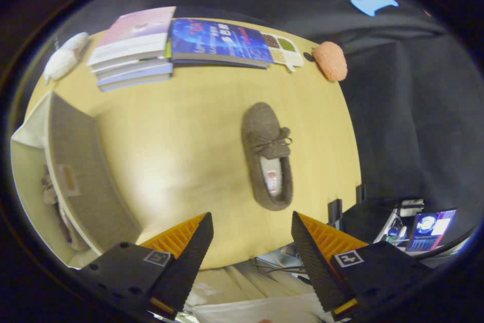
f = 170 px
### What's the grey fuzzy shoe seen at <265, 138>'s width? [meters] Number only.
0.080

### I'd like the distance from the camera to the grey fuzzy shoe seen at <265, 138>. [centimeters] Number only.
29.6

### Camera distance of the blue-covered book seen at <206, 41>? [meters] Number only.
0.276

